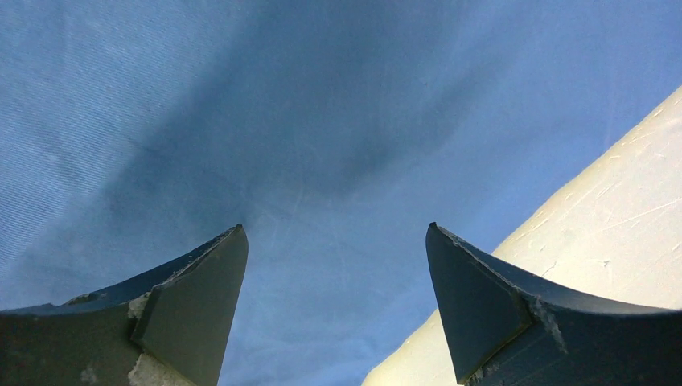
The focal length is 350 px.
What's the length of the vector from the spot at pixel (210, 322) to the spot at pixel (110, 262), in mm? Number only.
58

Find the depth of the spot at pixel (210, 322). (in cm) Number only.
10.6

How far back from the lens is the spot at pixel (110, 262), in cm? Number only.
13.3

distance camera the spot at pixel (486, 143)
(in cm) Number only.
19.9

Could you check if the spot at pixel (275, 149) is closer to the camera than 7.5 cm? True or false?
false

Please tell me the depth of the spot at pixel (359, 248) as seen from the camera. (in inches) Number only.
8.0

